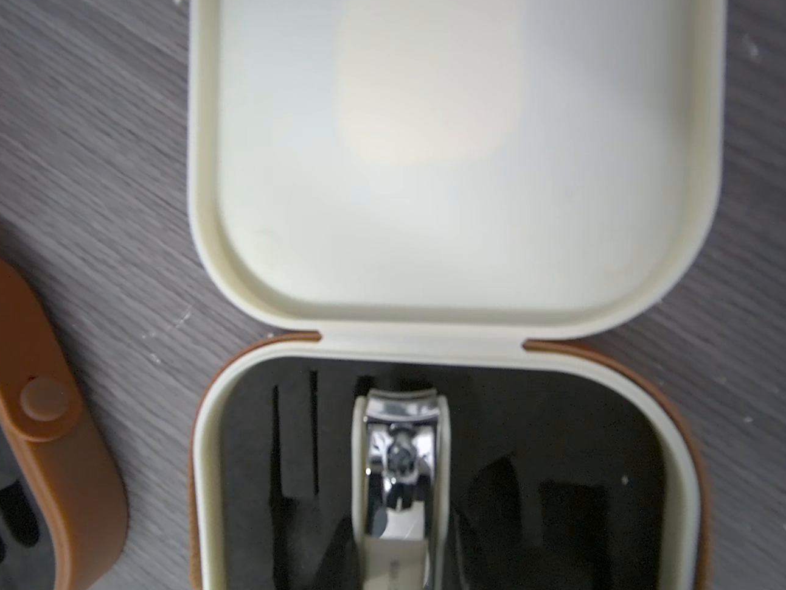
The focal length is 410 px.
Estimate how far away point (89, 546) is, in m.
0.109
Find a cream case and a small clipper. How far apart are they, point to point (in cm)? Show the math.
Cream case: at (455, 98), depth ≈ 8.6 cm
Small clipper: at (410, 478), depth ≈ 7.9 cm
Gap across the image ≈ 7.2 cm
Depth gap = 8.6 - 7.9 = 0.7 cm
Distance = sqrt(gap across the image^2 + depth gap^2) = sqrt(7.2^2 + 0.7^2) = 7.2 cm
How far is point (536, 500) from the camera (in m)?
0.091
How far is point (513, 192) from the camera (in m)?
0.085
